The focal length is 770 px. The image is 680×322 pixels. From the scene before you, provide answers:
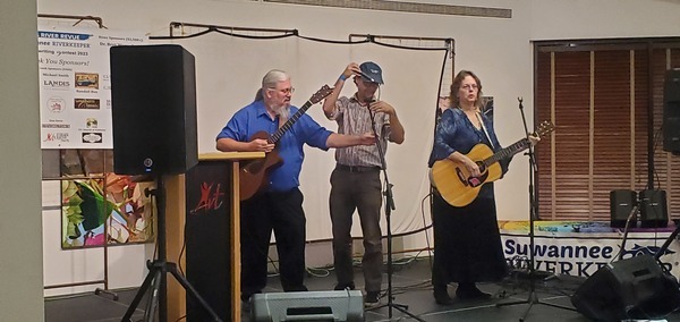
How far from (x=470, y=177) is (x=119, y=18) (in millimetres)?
2757

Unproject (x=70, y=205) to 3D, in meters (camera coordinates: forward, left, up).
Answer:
(5.38, 1.89, -0.31)

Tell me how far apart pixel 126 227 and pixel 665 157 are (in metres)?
4.76

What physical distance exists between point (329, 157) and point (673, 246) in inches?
103

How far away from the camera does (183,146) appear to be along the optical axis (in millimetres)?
3273

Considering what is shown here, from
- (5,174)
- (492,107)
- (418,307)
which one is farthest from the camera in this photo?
(492,107)

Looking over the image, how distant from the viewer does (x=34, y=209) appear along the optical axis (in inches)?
101

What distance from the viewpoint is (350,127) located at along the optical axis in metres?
5.22

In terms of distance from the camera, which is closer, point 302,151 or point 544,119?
point 302,151

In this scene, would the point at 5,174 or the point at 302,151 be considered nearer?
the point at 5,174

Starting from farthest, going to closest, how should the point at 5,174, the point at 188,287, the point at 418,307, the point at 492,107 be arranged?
the point at 492,107 > the point at 418,307 > the point at 188,287 > the point at 5,174

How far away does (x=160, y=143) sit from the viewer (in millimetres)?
3279

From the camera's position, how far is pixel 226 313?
3896 millimetres

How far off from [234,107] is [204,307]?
2600mm

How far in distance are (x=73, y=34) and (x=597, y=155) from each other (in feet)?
15.2

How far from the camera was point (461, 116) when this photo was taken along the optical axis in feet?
16.4

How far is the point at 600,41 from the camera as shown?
274 inches

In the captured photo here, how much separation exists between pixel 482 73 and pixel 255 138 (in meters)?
2.60

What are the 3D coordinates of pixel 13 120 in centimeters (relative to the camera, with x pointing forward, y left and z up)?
(252, 108, 13)

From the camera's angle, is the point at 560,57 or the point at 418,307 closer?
the point at 418,307

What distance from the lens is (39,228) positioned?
2.58 meters

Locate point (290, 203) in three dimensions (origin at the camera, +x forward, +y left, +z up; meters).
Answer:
(5.13, 0.33, -0.28)

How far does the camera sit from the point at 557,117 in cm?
709
